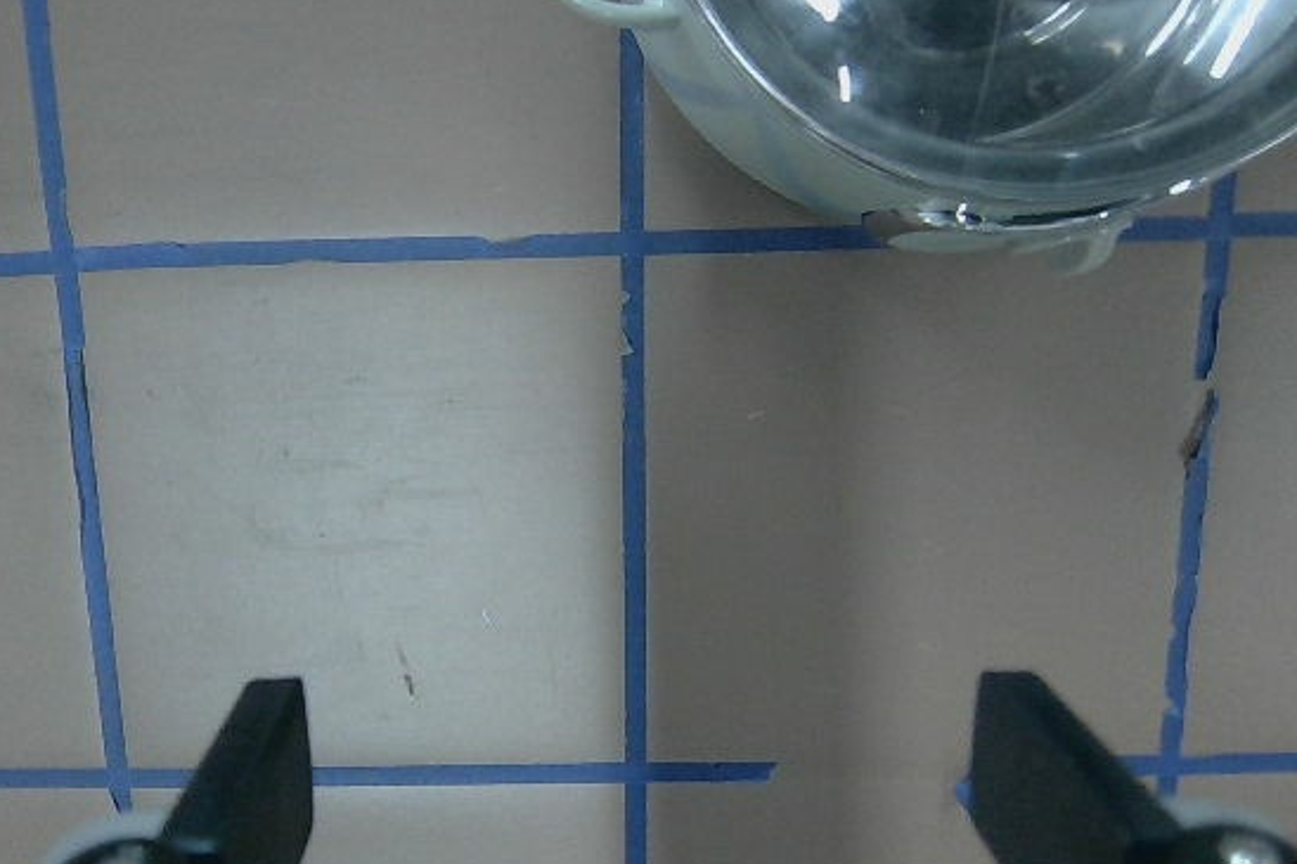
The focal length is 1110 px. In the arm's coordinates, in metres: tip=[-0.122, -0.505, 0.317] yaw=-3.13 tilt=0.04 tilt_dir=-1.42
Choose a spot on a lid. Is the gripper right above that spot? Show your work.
Lid: pixel (1037, 39)
Where the gripper would land: (607, 409)
Offset right in the image: about 0.149 m
Offset up in the image: about 0.136 m
Image right, in the arm's axes = (cos(yaw), sin(yaw)) = (cos(-3.13), sin(-3.13)) = (-1.000, -0.012)
Image up, in the arm's axes = (-sin(yaw), cos(yaw)) = (0.012, -1.000)
Move = offset right * image right + offset up * image up = 0.149 * (-1.000, -0.012) + 0.136 * (0.012, -1.000) = (-0.147, -0.138) m
New position = tip + move = (-0.122, -0.505) + (-0.147, -0.138) = (-0.269, -0.643) m
Length of the move = sqrt((-0.147)^2 + (-0.138)^2) = 0.202 m
Lined up (within 0.02 m)? 0.202 >= 0.02, so no
